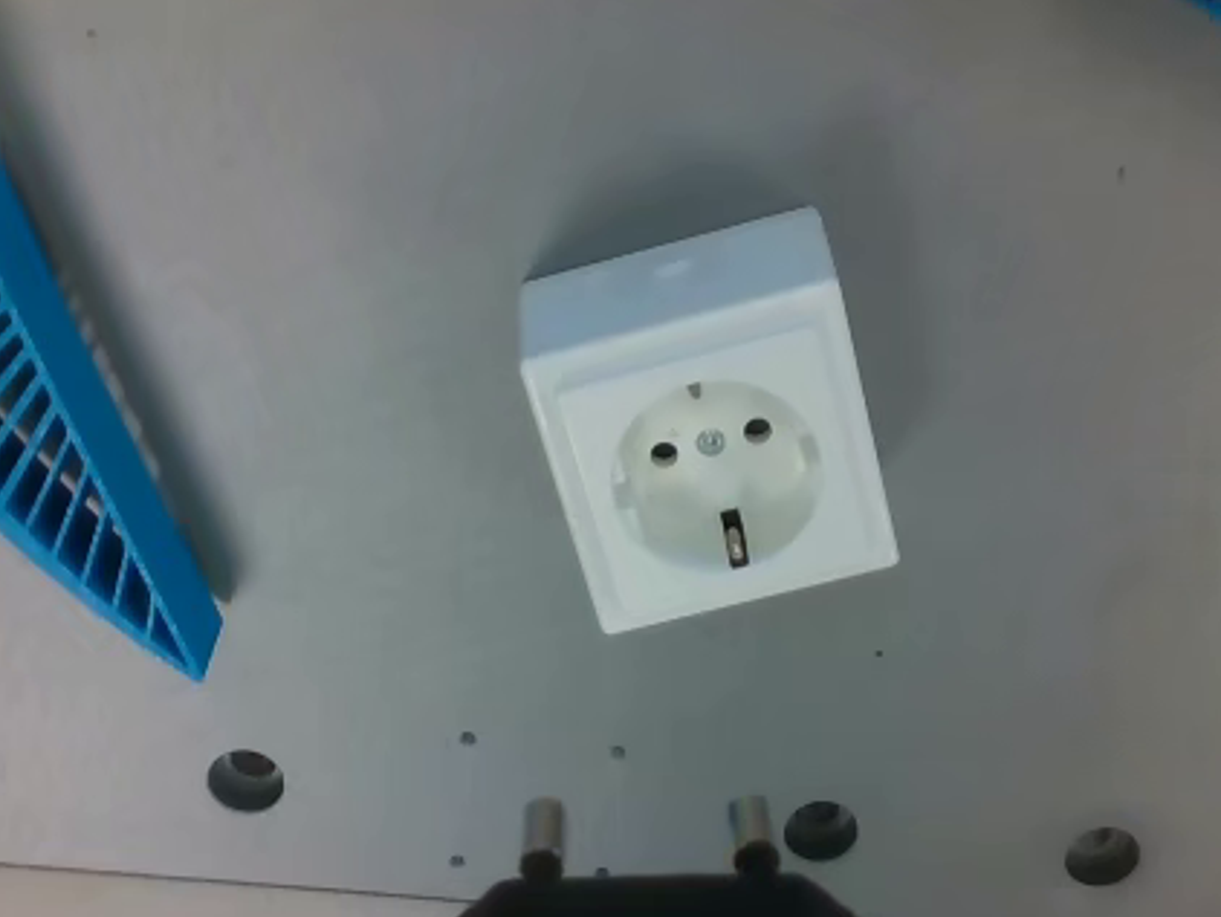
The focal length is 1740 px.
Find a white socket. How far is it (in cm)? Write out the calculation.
Position in the image: (695, 389)
Edges: (660, 249), (748, 600)
Span in pixels = sqrt((748 - 660)^2 + (600 - 249)^2) = 362 px
Physical span: about 7.3 cm
Depth = focal length * physical span / span in pixels = 1740 * 7.3 / 362 = 35.1 cm
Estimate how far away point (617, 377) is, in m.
0.32
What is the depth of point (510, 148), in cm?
35.1
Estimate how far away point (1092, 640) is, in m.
0.41
